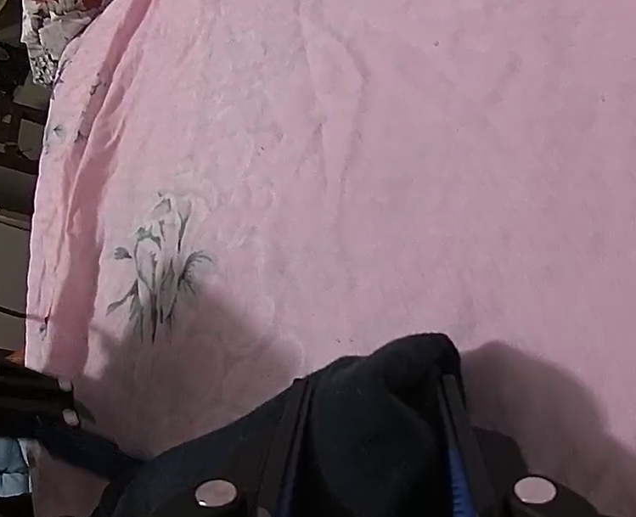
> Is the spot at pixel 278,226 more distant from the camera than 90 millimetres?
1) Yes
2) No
1
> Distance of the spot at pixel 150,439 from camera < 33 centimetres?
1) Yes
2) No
1
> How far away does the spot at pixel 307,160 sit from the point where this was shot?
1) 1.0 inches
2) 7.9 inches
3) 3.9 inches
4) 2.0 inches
2
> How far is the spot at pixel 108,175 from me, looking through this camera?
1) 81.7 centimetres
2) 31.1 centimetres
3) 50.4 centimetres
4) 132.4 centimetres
2
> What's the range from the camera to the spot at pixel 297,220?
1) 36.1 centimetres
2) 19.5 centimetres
2
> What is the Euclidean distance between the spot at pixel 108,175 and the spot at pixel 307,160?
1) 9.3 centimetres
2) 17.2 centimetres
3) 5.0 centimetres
2
